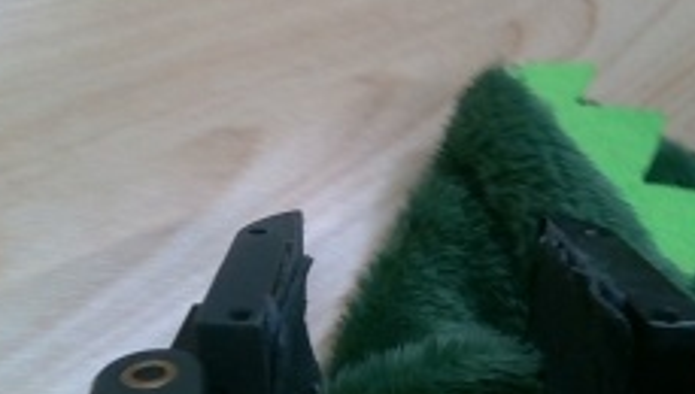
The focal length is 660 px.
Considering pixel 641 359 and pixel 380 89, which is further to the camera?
pixel 380 89

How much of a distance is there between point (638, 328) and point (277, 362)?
0.040 metres

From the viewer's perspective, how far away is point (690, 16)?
21.0cm

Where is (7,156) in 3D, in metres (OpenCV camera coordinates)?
(-0.055, -0.006, 0.108)

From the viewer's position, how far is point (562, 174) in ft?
0.327

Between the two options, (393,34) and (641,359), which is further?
(393,34)

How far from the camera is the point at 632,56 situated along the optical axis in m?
0.188

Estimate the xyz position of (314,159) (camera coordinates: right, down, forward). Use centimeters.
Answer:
(-0.7, -0.7, 13.0)

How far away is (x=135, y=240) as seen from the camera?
0.357ft

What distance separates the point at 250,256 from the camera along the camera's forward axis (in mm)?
84

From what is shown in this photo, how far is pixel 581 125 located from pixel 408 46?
59mm

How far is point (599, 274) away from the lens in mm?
76

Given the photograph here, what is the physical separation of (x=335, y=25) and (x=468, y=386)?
9.2 cm

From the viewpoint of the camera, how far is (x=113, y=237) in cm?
10.8

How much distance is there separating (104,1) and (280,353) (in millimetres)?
87

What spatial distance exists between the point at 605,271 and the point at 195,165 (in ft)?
0.242

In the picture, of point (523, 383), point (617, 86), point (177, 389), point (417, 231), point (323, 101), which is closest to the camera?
point (177, 389)

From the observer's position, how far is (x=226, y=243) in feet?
0.376

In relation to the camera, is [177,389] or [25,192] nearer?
[177,389]

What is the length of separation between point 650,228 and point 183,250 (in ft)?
0.242

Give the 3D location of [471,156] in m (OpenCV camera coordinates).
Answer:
(0.020, -0.007, 0.109)

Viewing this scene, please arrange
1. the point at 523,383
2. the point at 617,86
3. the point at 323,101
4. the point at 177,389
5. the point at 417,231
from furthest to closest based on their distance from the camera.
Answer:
the point at 617,86 > the point at 323,101 > the point at 417,231 > the point at 523,383 > the point at 177,389

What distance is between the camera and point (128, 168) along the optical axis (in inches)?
4.53
